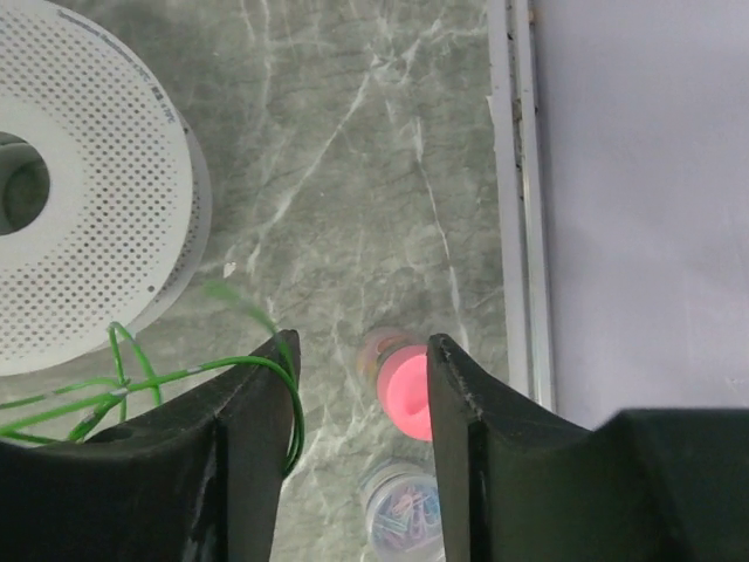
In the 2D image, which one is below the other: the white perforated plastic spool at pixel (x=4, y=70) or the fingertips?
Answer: the fingertips
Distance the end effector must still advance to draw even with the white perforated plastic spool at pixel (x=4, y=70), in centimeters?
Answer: 16.8
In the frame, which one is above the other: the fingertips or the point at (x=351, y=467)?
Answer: the fingertips
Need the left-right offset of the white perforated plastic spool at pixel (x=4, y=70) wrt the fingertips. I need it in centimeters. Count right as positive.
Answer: -19.3
